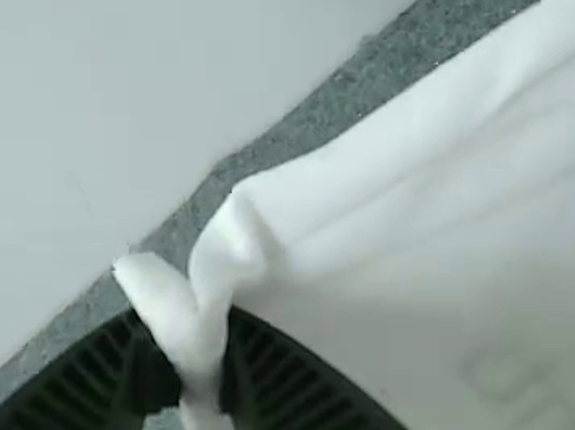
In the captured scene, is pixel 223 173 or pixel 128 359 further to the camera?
pixel 223 173

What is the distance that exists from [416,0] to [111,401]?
1.130 ft

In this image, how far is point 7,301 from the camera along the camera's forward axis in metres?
0.447

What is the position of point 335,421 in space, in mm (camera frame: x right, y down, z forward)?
(6, 24, 86)

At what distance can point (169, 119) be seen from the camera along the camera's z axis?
0.391 meters

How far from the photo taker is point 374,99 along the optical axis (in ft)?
1.253

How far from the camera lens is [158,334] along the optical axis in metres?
0.105

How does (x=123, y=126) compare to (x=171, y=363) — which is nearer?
(x=171, y=363)

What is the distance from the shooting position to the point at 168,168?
416 mm

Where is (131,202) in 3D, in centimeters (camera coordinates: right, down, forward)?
(-9.3, -0.8, 42.5)

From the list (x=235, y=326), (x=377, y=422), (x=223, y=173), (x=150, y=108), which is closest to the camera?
(x=377, y=422)

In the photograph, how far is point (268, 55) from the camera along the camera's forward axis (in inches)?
15.12

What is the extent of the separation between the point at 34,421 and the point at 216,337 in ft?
0.101

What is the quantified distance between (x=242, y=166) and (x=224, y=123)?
1.17 inches

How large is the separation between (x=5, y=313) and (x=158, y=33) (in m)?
0.219

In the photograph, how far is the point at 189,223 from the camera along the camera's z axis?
1.425 ft

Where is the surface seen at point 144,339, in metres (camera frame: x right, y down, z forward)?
(-0.020, 0.018, 0.102)

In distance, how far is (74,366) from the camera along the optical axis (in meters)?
0.093

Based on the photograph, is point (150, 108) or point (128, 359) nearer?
point (128, 359)

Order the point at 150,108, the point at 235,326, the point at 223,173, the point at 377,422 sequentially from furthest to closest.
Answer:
the point at 223,173 → the point at 150,108 → the point at 235,326 → the point at 377,422

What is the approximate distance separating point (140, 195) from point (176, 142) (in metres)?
0.043

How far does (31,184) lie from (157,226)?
0.291 feet

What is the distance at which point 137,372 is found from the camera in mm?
98
